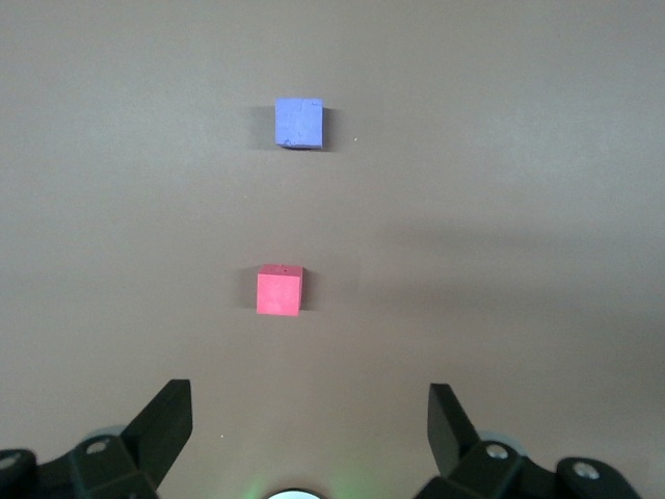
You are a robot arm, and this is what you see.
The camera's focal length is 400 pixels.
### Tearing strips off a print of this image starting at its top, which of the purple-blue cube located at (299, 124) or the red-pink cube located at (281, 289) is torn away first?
The purple-blue cube

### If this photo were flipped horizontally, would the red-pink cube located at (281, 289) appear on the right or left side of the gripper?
Right

